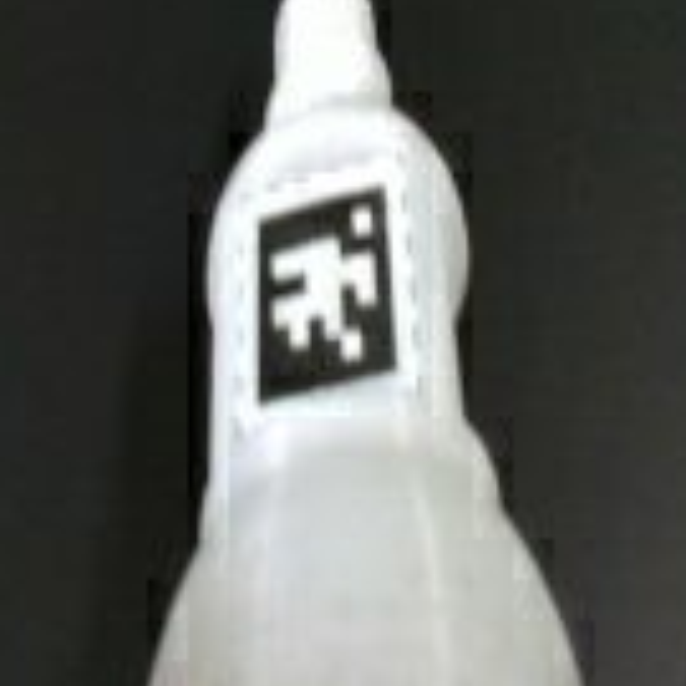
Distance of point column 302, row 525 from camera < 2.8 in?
Nope.
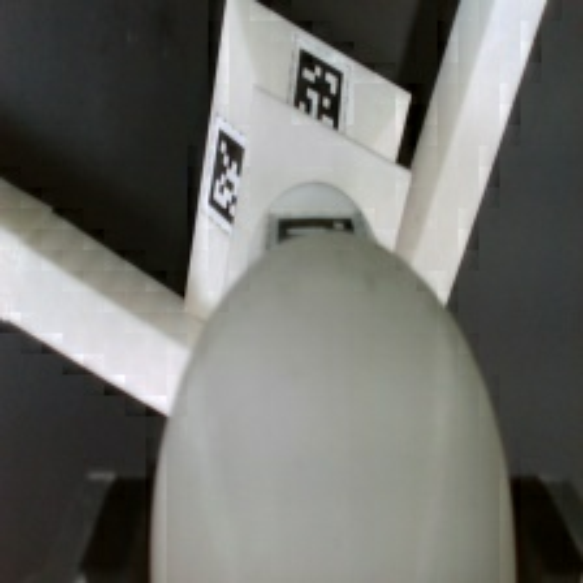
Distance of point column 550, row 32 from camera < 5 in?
Nope.
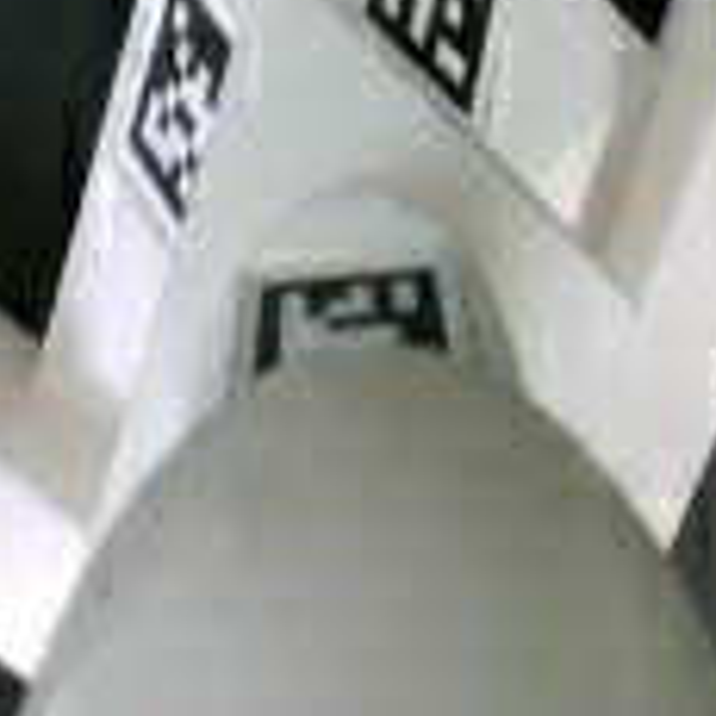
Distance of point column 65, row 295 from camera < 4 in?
Nope.
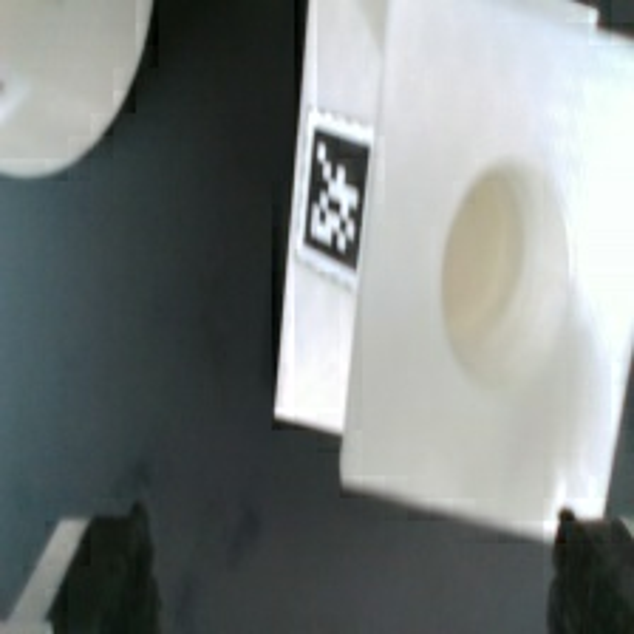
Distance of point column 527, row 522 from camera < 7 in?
Yep.
